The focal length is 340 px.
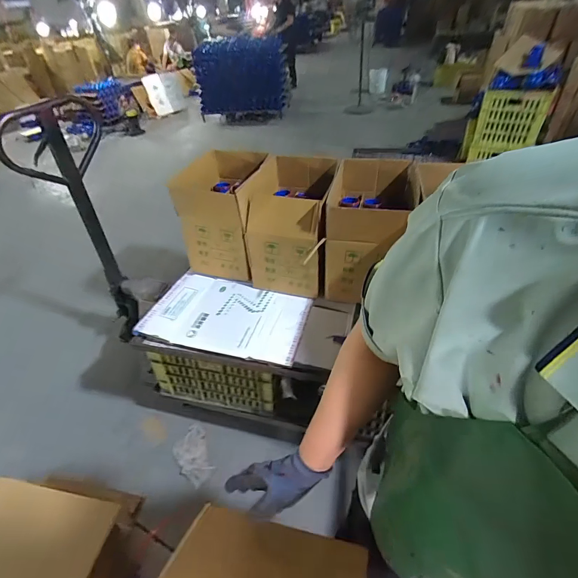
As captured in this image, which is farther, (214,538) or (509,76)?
(509,76)

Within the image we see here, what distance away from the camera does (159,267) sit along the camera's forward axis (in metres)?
2.344

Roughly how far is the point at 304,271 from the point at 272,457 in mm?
768

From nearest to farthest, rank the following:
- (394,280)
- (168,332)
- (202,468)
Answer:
1. (394,280)
2. (168,332)
3. (202,468)

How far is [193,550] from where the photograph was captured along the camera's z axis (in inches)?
19.03

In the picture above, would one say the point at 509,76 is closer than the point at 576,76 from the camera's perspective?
Yes

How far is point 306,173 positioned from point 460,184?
4.346 feet

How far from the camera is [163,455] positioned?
4.528ft

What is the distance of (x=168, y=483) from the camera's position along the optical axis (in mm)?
1291

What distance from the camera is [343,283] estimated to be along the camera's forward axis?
1247 mm

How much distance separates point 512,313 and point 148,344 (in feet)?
3.957

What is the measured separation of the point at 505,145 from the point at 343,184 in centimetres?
119.5

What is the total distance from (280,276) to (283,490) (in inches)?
35.38

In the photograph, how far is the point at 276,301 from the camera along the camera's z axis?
133.3cm

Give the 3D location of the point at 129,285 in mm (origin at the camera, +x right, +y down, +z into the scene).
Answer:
(-698, -17, 1493)

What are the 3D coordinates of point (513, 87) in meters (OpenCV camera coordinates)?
(1.088, -0.975, 1.653)

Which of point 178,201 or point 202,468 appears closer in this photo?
point 178,201

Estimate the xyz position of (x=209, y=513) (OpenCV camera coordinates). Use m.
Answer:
(-0.126, 0.355, 0.539)

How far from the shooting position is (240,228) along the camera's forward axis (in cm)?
126.5

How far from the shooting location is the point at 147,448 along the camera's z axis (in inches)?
54.25

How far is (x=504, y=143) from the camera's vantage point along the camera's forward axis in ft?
6.183

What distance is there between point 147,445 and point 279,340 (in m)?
0.734

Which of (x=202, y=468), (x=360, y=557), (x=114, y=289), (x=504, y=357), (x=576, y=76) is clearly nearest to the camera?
(x=504, y=357)
